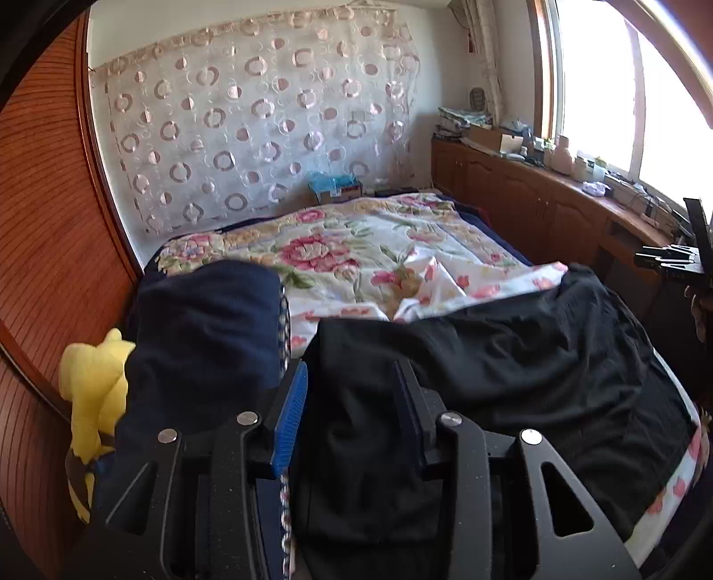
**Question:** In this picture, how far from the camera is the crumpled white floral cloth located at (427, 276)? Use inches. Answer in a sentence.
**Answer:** That's 28.7 inches.

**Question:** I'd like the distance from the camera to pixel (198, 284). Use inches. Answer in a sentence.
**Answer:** The camera is 8.4 inches from pixel (198, 284).

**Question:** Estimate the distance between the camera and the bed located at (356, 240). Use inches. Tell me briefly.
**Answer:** Somewhere near 40.1 inches.

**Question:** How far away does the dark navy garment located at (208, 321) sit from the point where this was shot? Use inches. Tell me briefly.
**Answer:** Around 7.5 inches.

